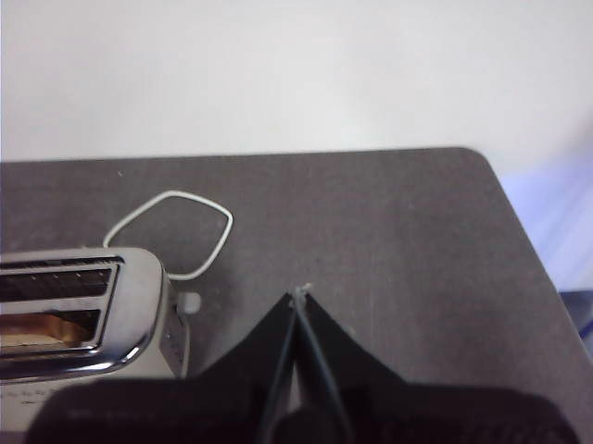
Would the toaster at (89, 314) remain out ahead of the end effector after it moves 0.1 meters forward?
yes
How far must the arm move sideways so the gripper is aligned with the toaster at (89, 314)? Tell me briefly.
About 0.222 meters to the left.
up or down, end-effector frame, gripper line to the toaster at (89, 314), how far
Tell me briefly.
0.175 meters down relative to the gripper axis.
